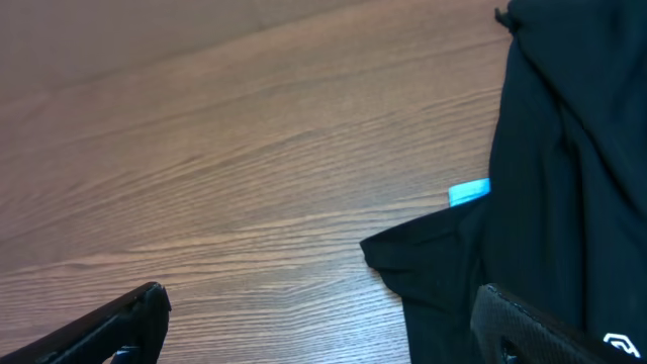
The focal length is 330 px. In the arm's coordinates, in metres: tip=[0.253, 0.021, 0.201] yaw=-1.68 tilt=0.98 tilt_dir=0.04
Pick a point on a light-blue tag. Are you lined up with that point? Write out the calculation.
Light-blue tag: pixel (467, 190)
Spot straight below the gripper: (373, 351)
Offset right in the picture ≈ 0.102 m
Offset up in the picture ≈ 0.140 m
Picture right, in the arm's axes = (cos(yaw), sin(yaw)) = (cos(-1.68), sin(-1.68)) = (-0.109, -0.994)
Picture up, in the arm's axes = (-sin(yaw), cos(yaw)) = (0.994, -0.109)
Move = offset right × picture right + offset up × picture up = 0.102 × (-0.109, -0.994) + 0.140 × (0.994, -0.109) = (0.128, -0.117) m
New position = tip + move = (0.253, 0.021) + (0.128, -0.117) = (0.381, -0.096) m
Distance to move = √(0.128² + (-0.117)²) = 0.173 m
Lined up (within 0.02 m)? 0.173 ≥ 0.02, so no
